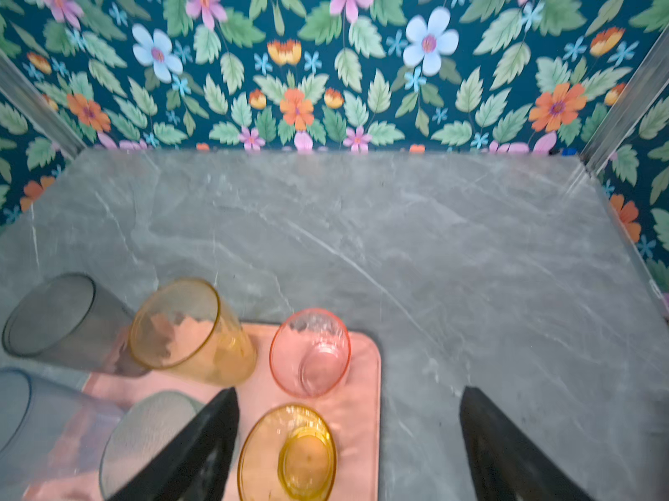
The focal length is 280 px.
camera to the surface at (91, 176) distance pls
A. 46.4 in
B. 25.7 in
B

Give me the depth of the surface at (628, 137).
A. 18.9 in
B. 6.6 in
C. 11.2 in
A

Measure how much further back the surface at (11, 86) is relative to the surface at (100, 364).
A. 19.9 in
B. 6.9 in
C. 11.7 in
C

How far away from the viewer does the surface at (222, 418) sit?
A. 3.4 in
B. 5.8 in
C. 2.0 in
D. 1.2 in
A

